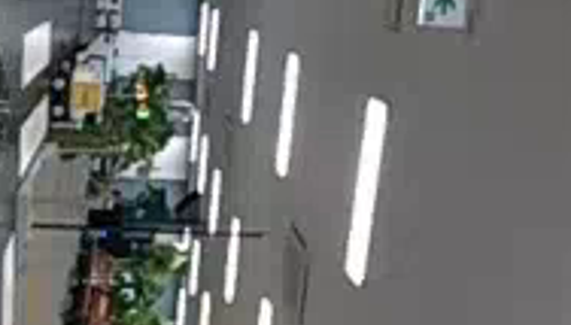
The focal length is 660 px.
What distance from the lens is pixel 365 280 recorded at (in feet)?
14.913

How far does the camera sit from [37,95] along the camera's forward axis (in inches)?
289.78

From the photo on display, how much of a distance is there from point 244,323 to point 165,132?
119.23 inches

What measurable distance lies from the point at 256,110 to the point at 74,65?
123.00 inches

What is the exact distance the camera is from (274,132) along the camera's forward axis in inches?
289.73

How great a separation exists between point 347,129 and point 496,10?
2.109m

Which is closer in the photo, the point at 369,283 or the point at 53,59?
the point at 369,283

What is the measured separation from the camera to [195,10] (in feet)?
45.124

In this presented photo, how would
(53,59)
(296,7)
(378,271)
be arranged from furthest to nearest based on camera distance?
1. (53,59)
2. (296,7)
3. (378,271)

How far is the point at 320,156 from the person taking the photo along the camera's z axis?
571.0cm

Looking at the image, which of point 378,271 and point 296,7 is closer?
point 378,271

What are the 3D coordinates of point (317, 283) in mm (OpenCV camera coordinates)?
(251, 1000, 5617)

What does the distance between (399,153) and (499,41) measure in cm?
121.7

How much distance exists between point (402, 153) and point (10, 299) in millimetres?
4349

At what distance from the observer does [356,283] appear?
4656 mm

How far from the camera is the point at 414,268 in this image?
381.6cm

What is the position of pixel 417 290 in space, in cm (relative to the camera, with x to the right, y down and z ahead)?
(71.9, 69.7, 378.0)

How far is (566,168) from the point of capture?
2548 mm

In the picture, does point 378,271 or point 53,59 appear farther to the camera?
point 53,59

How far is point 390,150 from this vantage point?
166.53 inches

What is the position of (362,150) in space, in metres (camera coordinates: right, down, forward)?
(0.519, -0.091, 4.575)

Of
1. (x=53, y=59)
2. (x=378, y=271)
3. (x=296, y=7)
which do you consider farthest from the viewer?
(x=53, y=59)

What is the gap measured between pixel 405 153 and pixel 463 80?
30.18 inches
